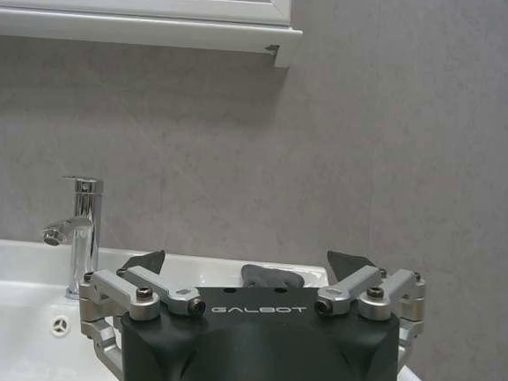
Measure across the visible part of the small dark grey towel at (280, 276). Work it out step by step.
Actual size: about 9.9 cm
Edge pixels: (241, 275), (302, 278)
Size in the image = sqrt((302 - 241)^2 + (278 - 275)^2) = 61 px
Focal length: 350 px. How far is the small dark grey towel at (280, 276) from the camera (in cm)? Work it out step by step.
Distance = focal length * actual size / size in the image = 350 * 9.9 / 61 = 56.8 cm
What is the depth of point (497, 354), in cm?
60.6
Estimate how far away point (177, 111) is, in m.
0.645
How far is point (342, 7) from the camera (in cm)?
64.6
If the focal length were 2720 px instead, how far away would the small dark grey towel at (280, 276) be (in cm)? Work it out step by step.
Distance = focal length * actual size / size in the image = 2720 * 9.9 / 61 = 441.4 cm
